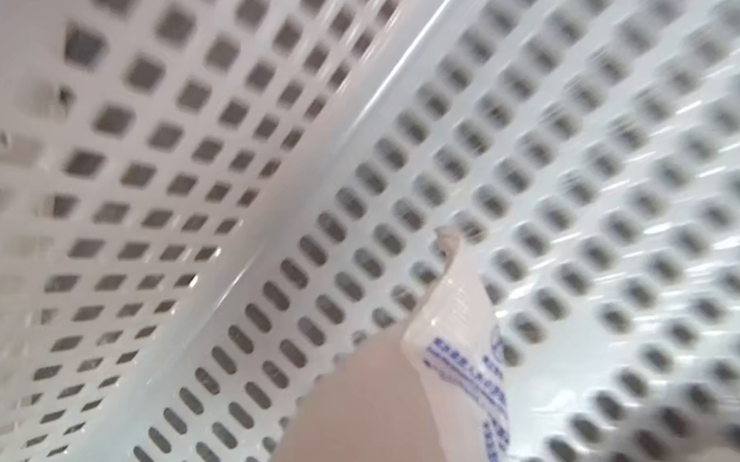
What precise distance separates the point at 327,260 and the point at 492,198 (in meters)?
0.055

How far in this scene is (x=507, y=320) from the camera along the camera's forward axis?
0.561ft

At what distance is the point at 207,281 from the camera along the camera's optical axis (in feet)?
0.594

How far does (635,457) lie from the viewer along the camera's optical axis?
16.9 centimetres

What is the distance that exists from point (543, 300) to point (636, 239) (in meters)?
0.031

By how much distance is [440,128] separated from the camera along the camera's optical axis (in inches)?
6.61

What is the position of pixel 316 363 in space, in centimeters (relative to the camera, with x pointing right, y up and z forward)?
(-1.8, -4.1, 18.5)

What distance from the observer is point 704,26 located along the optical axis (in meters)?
0.151

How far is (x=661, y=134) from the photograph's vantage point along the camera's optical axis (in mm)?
157

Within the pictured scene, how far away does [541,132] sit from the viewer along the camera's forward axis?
0.534 ft

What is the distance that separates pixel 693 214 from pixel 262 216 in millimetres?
128

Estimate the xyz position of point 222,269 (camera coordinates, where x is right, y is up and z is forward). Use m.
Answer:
(-0.048, -0.012, 0.181)

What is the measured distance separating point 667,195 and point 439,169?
0.213 feet

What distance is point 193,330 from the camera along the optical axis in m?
0.191

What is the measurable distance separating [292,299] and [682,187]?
122 mm

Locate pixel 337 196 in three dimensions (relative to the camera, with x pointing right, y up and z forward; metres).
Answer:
(-0.010, 0.010, 0.176)

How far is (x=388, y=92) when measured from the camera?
0.169 metres

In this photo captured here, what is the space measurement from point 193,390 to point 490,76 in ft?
0.458
